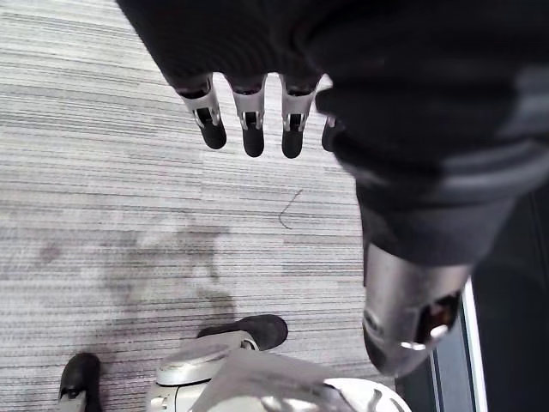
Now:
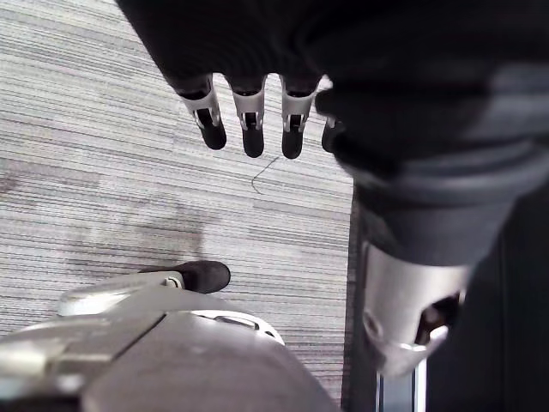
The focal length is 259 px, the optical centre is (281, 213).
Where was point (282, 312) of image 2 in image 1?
[327, 348]
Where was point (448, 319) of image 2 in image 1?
on the gripper
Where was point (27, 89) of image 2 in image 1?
[61, 160]
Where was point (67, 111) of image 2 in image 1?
[100, 175]
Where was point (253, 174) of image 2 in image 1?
[279, 210]
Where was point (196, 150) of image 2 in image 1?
[222, 195]
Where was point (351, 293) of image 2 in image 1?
hidden
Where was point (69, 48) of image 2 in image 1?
[96, 115]
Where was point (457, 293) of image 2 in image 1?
on the gripper
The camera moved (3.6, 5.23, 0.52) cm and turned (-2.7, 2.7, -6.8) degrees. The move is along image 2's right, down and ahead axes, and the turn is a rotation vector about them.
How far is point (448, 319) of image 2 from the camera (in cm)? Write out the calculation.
Same point in image 1: it moves with the camera, so can't triangulate
Estimated depth ~ 8.0 cm
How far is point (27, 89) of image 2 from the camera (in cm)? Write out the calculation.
Same point in image 1: (61, 160)
Lens distortion: small
With the camera's turn undone = (61, 160) rotated by (2.7, -2.7, 6.8) degrees = (45, 117)
Parallax in y = 117 - 89 = 28 px
Pixels from centre = 117 - 213 = -96 px
Depth = (focal length * move down - pixels from centre * move ahead) / parallax = (259 * 5.23 - (-96) * 0.52) / 28 = (1354.57 - (-49.92)) / 28 = 1404.49 / 28 = 50.2 cm
